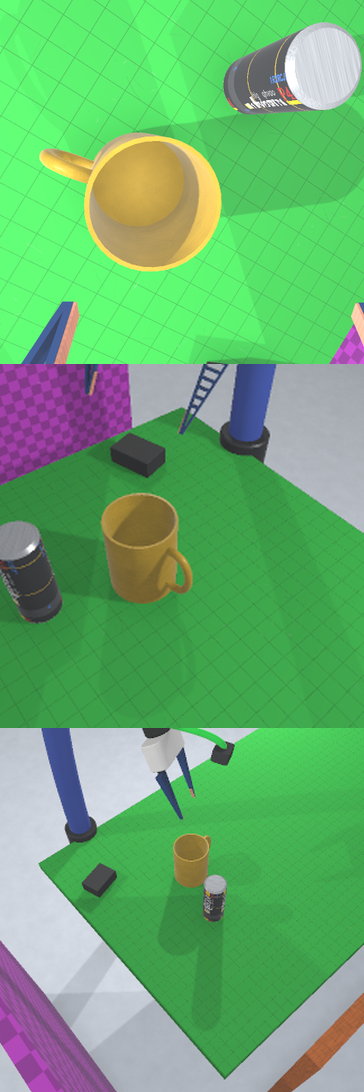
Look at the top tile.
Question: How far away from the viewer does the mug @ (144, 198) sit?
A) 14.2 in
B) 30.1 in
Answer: A) 14.2 in

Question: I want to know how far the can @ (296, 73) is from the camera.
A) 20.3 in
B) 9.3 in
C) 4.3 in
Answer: B) 9.3 in

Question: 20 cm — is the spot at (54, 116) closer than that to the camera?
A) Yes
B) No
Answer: B) No

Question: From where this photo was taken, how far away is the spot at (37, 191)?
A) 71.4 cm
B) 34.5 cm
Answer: B) 34.5 cm

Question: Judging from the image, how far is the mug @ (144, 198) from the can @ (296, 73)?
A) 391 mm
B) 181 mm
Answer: B) 181 mm

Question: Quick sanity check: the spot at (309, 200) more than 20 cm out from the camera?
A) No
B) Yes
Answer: B) Yes

